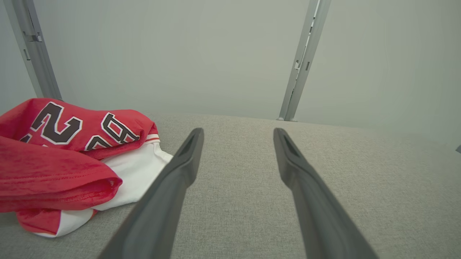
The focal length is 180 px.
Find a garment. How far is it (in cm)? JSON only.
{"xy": [68, 158], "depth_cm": 18.7}
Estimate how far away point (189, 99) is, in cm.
75.5
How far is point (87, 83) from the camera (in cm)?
70.2
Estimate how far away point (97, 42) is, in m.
0.632
